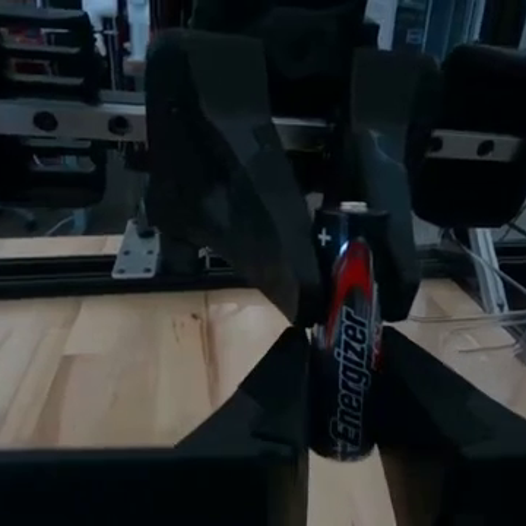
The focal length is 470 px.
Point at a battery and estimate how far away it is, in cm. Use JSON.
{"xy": [347, 225], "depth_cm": 9.3}
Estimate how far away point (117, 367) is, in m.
0.447
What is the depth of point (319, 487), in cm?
33.8
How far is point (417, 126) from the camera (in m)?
0.145
